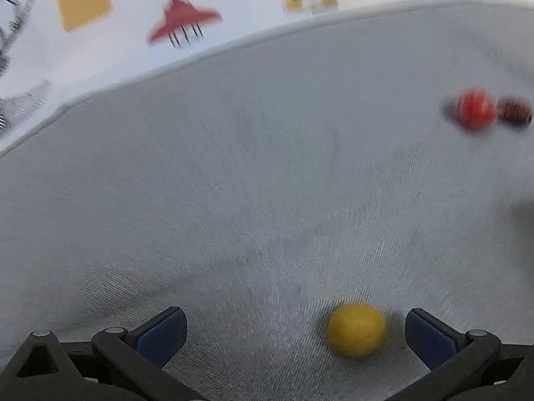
If the frame were rotated by one half-turn, where would the yellow fruit at (356, 329) sit relative to the red fruit at (476, 111), right or left?
A: right
B: left
A
If you guide a person sharing the camera's view toward the yellow fruit at (356, 329) by clock directions, with 12 straight ahead, is it closer to 9 o'clock or 3 o'clock?
A: 3 o'clock
B: 9 o'clock
A
If the camera pans left, does the red fruit at (476, 111) leave the frame earlier or later than whatever is at the centre right now?
A: earlier
B: later
A
Facing the same way as the lens, would the dark brown fruit at (515, 112) be off to your left or right?
A: right
B: left
A
